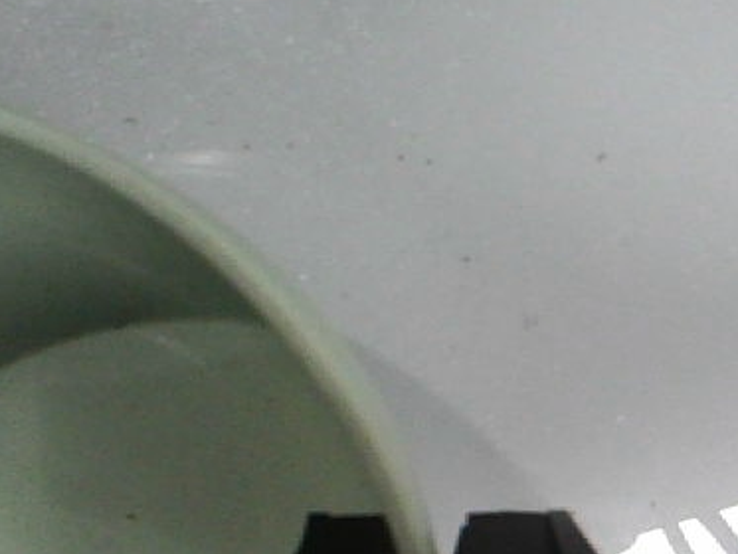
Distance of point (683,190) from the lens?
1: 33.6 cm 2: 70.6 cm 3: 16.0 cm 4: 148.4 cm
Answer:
3
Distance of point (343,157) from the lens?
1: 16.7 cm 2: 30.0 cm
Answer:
1
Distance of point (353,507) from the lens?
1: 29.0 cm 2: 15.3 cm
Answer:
2
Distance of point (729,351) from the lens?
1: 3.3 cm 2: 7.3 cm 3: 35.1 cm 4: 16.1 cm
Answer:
4
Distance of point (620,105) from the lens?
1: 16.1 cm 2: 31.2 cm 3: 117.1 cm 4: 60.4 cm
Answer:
1
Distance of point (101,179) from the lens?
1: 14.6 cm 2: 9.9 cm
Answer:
1
